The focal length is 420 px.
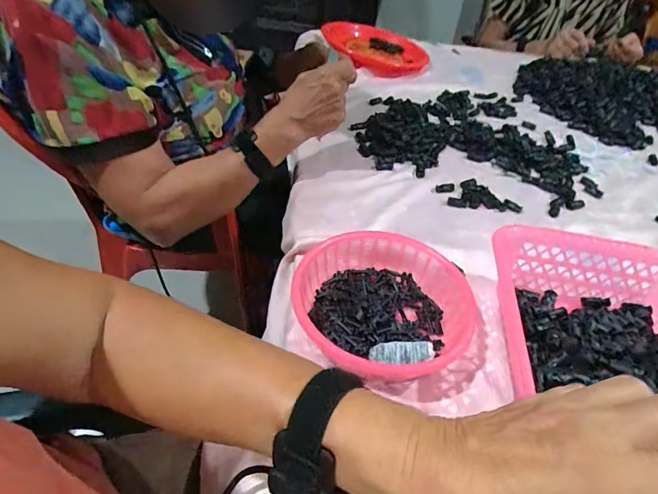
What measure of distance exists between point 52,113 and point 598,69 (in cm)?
105.1

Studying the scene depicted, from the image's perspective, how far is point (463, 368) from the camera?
15.43 inches

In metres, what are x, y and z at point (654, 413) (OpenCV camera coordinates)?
(0.150, 0.077, 0.192)

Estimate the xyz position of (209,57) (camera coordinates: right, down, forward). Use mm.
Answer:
(-182, -288, 636)

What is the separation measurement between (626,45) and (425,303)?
3.655 feet

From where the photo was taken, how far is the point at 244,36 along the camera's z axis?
2.025 ft

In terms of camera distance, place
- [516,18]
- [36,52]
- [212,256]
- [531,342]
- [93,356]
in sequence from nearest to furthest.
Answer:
[93,356], [531,342], [36,52], [212,256], [516,18]

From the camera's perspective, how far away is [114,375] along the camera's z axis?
252 mm

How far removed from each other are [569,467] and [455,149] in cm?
60.1

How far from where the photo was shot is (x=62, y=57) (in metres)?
0.449

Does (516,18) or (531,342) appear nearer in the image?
(531,342)

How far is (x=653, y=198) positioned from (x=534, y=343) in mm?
456

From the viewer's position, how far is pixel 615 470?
17.1 centimetres

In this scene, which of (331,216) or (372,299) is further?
(331,216)

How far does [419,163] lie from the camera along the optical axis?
2.161ft

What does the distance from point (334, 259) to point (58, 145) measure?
0.346m

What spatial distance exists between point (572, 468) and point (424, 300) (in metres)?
0.274

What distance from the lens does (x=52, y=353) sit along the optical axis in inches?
9.26

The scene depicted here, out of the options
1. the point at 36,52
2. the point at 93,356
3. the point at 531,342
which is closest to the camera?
the point at 93,356

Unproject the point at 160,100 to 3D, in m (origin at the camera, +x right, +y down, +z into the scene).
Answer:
(-0.220, -0.192, 0.545)

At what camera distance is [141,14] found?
1.696ft

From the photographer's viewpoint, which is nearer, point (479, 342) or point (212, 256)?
point (479, 342)

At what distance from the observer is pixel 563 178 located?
0.667 metres
